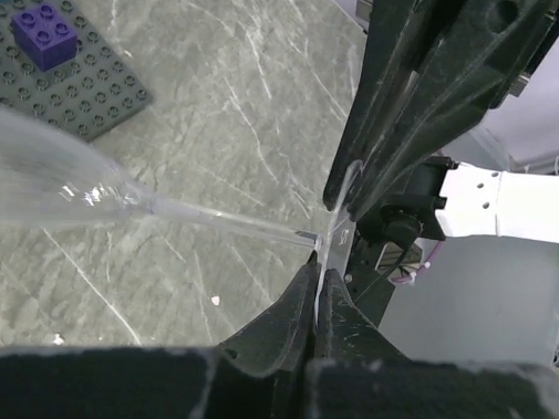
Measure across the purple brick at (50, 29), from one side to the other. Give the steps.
Real size ≈ 4.3 cm
Edge pixels: (25, 51), (64, 18)
Apparent size = √((64 − 25)² + (51 − 18)²) = 51 px
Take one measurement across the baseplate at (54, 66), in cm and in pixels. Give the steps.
Real size ≈ 10.2 cm
Edge pixels: (10, 105), (96, 31)
Apparent size = √((96 − 10)² + (105 − 31)²) = 113 px
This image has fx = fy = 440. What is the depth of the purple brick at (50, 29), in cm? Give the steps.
Distance from the camera = focal length × real size ÷ apparent size = 440 × 4.3 ÷ 51 = 37.1 cm
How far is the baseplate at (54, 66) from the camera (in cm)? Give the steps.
Distance from the camera = focal length × real size ÷ apparent size = 440 × 10.2 ÷ 113 = 39.7 cm
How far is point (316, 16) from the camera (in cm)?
57.3
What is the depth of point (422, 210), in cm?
42.9
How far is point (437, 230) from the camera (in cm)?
44.7
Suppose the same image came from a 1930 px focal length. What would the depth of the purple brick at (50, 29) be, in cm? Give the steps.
Distance from the camera = focal length × real size ÷ apparent size = 1930 × 4.3 ÷ 51 = 162.7 cm
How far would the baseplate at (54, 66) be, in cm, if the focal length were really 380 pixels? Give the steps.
Distance from the camera = focal length × real size ÷ apparent size = 380 × 10.2 ÷ 113 = 34.3 cm
